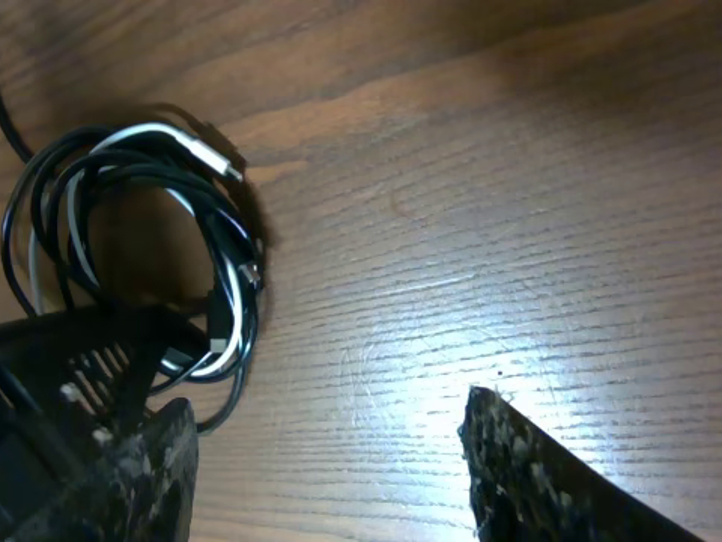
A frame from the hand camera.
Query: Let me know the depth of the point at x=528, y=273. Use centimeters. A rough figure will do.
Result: 18 centimeters
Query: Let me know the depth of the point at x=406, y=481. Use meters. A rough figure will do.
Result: 0.21 meters
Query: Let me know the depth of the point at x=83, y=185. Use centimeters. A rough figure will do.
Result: 21 centimeters
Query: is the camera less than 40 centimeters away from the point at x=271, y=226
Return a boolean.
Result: true
